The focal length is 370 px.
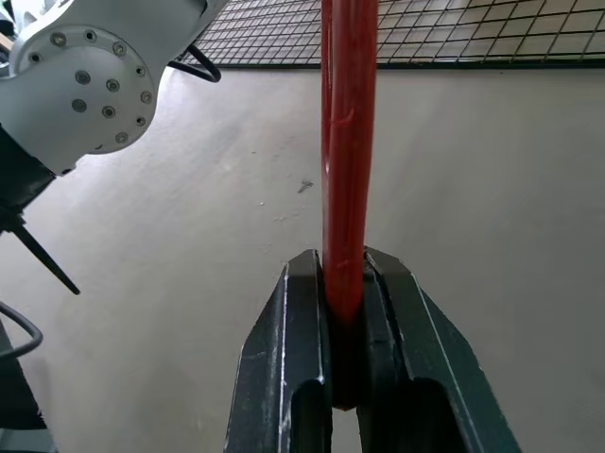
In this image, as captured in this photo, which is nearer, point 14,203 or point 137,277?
point 14,203

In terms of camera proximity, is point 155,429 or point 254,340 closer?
point 254,340

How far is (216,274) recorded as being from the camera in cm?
20.7

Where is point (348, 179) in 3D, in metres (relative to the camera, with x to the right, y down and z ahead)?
(0.008, -0.007, 0.061)

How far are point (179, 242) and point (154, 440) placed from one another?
0.113 meters

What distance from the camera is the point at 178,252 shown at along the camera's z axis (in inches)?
9.24

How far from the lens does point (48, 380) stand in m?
0.229

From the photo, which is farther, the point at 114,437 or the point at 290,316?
the point at 114,437

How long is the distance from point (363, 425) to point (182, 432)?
13.7 centimetres

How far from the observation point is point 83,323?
0.247 m

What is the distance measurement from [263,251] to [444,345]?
0.141 meters

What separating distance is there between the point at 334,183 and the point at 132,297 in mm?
212

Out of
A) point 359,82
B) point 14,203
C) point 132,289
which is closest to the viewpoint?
point 359,82

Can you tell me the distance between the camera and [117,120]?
16.0 centimetres

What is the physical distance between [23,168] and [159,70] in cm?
7.2

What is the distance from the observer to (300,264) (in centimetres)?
7.4

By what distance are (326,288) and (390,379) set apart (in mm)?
19

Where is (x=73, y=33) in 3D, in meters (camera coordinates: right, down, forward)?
(-0.086, -0.073, 0.142)

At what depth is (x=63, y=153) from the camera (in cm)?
16.2

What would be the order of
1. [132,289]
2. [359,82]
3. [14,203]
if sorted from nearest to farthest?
[359,82] → [14,203] → [132,289]

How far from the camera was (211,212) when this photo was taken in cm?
23.7

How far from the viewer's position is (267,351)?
0.060m

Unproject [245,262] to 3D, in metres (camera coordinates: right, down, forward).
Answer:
(-0.028, 0.020, 0.199)
